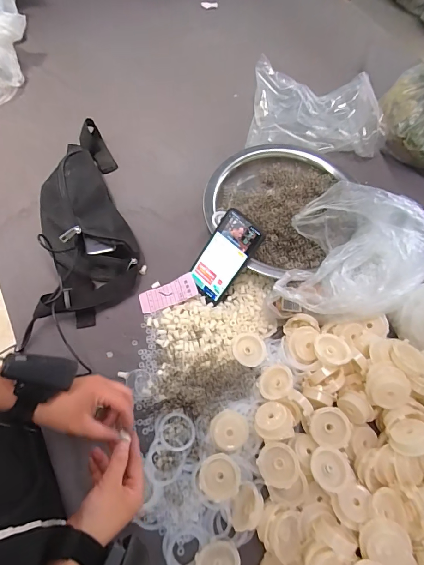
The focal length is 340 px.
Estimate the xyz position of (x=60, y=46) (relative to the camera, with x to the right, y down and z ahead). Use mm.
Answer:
(-413, -644, 923)

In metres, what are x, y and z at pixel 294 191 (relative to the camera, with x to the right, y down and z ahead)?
(0.163, -0.179, 0.667)

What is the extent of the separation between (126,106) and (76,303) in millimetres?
798

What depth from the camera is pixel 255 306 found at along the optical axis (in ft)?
1.92

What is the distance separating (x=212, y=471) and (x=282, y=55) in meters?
1.28

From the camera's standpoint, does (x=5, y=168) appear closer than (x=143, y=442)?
No

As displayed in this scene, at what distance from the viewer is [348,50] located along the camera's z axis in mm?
1149

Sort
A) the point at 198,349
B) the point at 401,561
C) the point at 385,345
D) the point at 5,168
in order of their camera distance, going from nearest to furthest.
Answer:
1. the point at 401,561
2. the point at 385,345
3. the point at 198,349
4. the point at 5,168

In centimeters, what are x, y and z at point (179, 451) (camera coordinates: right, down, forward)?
(-4.6, 24.3, 48.7)

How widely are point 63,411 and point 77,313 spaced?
243 mm

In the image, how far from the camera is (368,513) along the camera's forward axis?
400 mm

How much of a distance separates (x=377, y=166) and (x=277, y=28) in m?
0.69

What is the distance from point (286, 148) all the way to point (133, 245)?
38.1 cm

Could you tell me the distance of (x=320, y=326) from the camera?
21.90 inches

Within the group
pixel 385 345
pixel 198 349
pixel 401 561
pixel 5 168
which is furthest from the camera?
pixel 5 168

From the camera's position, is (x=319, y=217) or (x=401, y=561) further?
(x=319, y=217)

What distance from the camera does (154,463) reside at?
48.3cm

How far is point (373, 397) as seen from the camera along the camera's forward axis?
1.491ft

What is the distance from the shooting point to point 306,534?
16.54 inches

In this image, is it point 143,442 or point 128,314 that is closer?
point 143,442

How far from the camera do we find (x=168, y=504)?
466mm

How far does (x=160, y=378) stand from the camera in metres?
0.53

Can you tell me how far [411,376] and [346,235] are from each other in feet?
0.78
